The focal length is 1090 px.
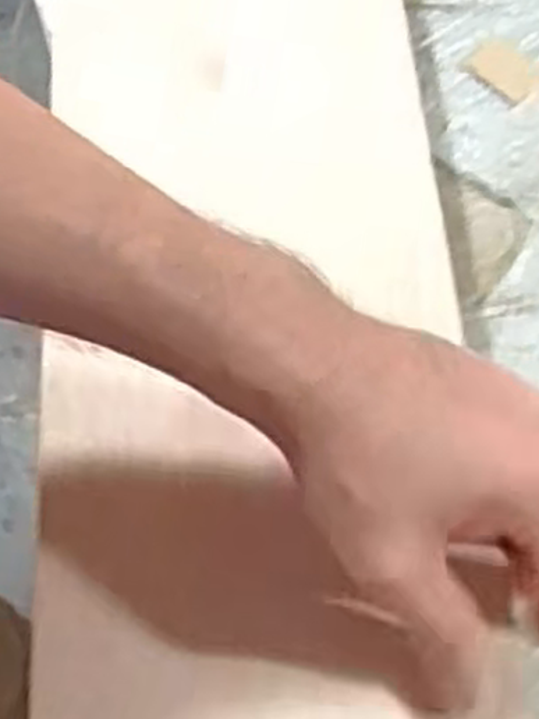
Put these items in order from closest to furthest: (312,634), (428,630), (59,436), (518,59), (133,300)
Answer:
1. (133,300)
2. (428,630)
3. (312,634)
4. (59,436)
5. (518,59)

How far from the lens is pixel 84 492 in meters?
0.451

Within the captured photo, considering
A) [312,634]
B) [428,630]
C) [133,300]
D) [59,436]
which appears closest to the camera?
[133,300]

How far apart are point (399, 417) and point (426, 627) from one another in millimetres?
74

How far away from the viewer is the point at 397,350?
373 millimetres

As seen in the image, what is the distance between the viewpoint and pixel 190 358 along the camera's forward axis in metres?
0.353

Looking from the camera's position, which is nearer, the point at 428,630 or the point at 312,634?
the point at 428,630

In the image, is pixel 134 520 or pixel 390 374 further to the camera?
pixel 134 520

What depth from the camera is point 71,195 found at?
0.332m

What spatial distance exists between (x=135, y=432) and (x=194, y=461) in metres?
0.028

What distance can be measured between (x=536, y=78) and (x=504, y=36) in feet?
0.103

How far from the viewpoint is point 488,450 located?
35.5 centimetres

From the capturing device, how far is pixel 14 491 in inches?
53.11

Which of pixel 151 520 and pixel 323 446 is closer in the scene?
pixel 323 446

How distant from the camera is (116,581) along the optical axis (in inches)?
17.35

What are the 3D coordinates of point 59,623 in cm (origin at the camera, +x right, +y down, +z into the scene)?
(-7.8, 9.8, 44.0)

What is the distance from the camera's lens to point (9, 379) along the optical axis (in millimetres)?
1391

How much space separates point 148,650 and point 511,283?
0.727ft

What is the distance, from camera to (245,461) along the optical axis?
0.446 meters

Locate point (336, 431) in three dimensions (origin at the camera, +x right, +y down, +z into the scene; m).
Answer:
(0.022, 0.022, 0.353)

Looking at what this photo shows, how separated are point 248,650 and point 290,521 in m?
0.048

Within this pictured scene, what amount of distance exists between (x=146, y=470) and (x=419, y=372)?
0.443 ft

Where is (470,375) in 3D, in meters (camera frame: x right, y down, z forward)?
(0.068, 0.005, 0.372)
